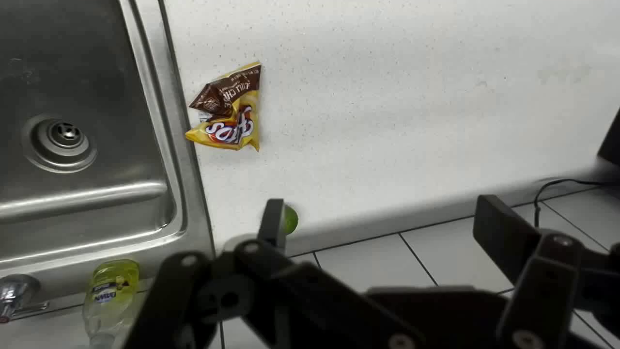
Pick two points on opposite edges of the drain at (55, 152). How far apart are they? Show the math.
Real size: about 9.4 cm
Edges: (48, 169), (68, 122)
Size in the image = sqrt((68 - 48)^2 + (169 - 122)^2) = 51 px
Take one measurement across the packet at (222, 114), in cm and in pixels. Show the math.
Real size: about 10.0 cm
Edges: (222, 148), (223, 75)
Size in the image = sqrt((223 - 222)^2 + (148 - 75)^2) = 73 px
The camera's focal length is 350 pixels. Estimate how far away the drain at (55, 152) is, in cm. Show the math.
Depth = focal length * real size / size in the image = 350 * 9.4 / 51 = 64.5 cm
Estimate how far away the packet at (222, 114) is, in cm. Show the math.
Depth = focal length * real size / size in the image = 350 * 10.0 / 73 = 47.9 cm
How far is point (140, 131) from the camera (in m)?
0.640
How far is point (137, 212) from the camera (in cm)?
65.7
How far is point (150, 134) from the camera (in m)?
0.646
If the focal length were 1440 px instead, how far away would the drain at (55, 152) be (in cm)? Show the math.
Depth = focal length * real size / size in the image = 1440 * 9.4 / 51 = 265.4 cm
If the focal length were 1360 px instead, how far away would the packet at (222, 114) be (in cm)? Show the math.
Depth = focal length * real size / size in the image = 1360 * 10.0 / 73 = 186.3 cm
